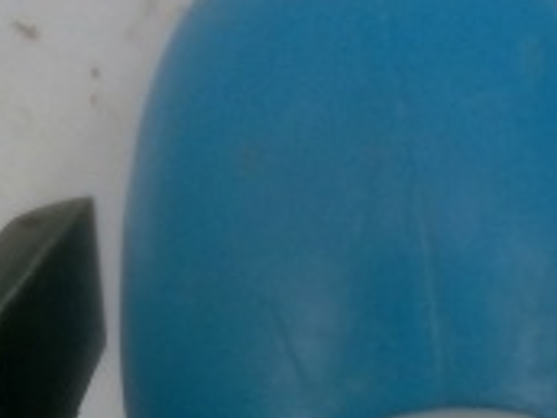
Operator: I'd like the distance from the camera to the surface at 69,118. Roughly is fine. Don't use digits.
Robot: nine inches
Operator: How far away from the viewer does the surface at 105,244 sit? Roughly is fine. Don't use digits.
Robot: nine inches
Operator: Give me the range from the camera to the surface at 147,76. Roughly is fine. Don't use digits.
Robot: eight inches
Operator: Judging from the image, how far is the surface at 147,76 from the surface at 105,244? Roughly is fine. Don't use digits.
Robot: two inches
